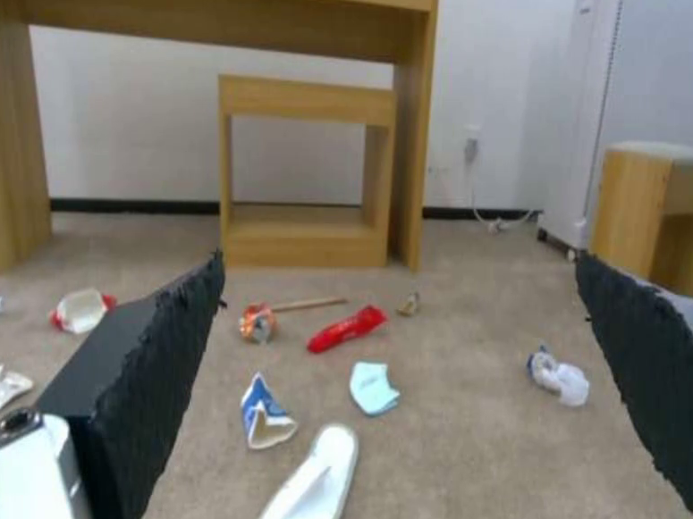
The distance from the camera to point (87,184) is 1.9 m.
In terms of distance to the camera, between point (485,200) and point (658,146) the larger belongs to point (485,200).
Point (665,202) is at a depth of 1.3 m.
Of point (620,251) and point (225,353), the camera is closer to point (225,353).
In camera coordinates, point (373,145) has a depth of 1.7 m.
